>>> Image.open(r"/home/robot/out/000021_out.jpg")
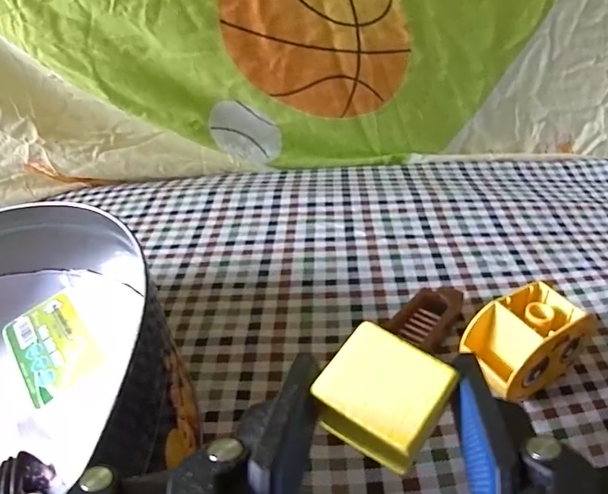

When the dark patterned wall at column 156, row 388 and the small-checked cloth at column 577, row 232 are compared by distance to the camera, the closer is the dark patterned wall.
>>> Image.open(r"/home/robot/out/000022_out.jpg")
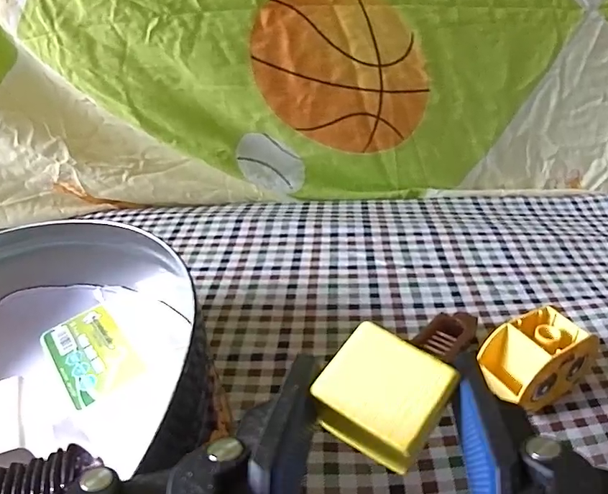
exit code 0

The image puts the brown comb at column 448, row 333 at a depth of 0.24 m.
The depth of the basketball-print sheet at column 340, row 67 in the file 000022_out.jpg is 0.35 m.
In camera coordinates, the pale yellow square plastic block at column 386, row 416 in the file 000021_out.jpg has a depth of 0.10 m.
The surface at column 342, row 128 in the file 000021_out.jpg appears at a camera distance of 0.38 m.
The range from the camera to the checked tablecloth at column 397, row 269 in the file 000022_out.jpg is 0.32 m.
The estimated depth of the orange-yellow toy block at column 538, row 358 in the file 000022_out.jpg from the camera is 0.17 m.
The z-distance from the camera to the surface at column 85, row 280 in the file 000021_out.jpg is 0.25 m.
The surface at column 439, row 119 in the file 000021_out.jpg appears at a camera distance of 0.38 m.
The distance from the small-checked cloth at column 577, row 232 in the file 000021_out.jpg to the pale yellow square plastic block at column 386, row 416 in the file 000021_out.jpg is 0.28 m.
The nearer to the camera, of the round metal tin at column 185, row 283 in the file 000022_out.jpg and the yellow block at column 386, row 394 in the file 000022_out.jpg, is the yellow block.
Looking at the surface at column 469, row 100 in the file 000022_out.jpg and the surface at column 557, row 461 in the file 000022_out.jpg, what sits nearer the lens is the surface at column 557, row 461 in the file 000022_out.jpg.
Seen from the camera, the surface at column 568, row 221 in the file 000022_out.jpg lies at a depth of 0.37 m.
